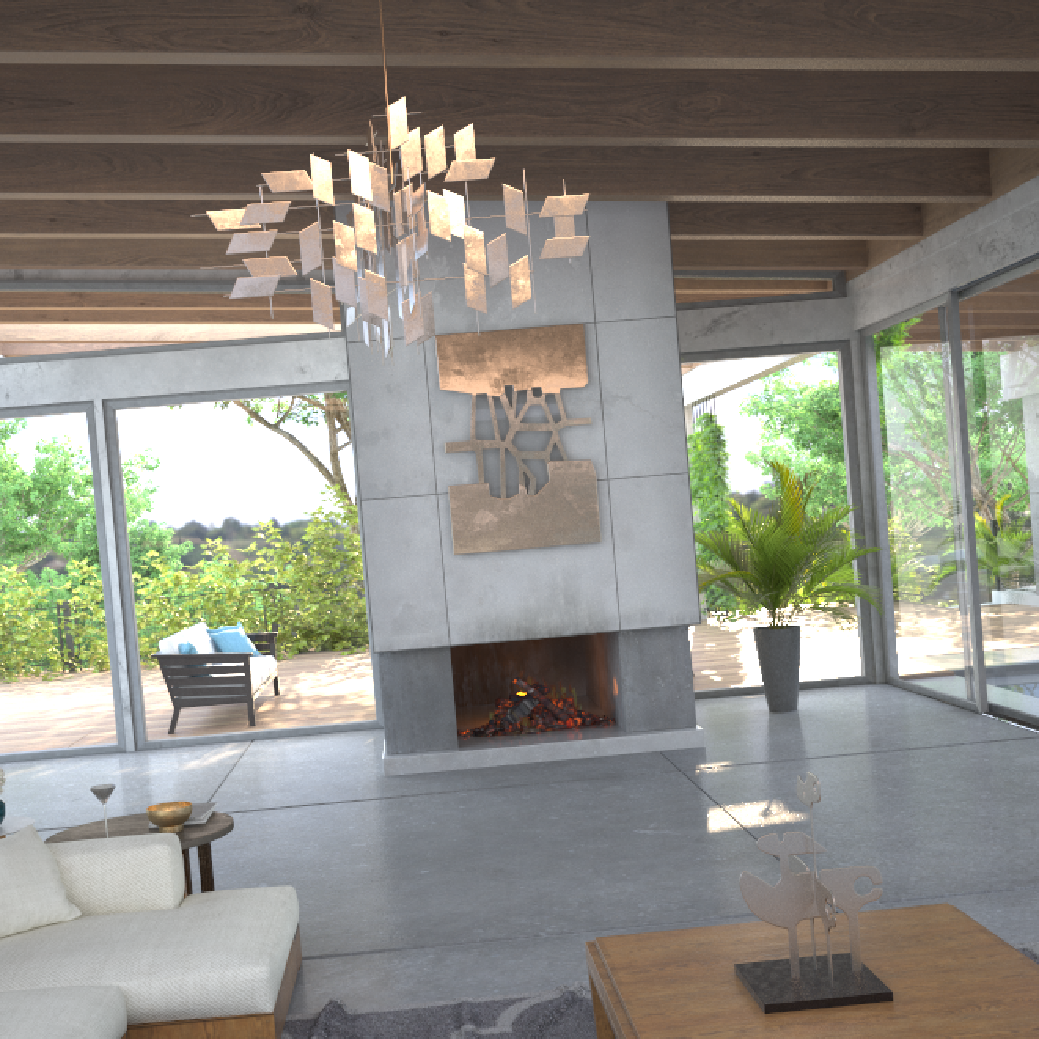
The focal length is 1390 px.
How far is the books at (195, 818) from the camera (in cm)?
559.3
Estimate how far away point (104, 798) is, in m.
5.179
